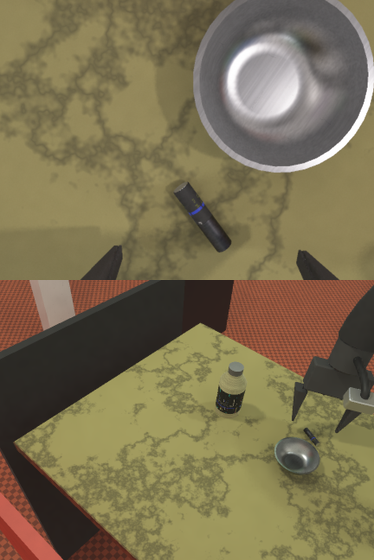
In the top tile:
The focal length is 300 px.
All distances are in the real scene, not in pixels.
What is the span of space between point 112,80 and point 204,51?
5.6cm

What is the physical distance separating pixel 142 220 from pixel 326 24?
0.472 feet

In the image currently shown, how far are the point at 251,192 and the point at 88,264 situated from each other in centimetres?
10.5

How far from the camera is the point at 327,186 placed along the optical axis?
18.0 centimetres

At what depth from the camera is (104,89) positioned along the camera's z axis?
16.4cm

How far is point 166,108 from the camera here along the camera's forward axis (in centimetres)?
16.8

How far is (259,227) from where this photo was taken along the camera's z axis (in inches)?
7.09

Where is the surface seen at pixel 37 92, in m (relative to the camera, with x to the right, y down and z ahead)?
(-0.081, -0.025, 0.162)

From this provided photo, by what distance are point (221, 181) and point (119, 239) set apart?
69 millimetres

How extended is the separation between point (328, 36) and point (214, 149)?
83 millimetres

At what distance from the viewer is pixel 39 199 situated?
0.17 meters

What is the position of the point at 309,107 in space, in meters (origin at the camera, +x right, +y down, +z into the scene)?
(0.068, -0.018, 0.167)

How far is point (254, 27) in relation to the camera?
156 millimetres

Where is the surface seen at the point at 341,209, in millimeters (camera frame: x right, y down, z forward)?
(94, 43, 182)

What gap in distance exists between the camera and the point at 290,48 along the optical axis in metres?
0.17

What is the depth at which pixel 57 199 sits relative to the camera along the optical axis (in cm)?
17.0

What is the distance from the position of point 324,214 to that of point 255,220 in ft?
0.14

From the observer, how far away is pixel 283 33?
0.16 m
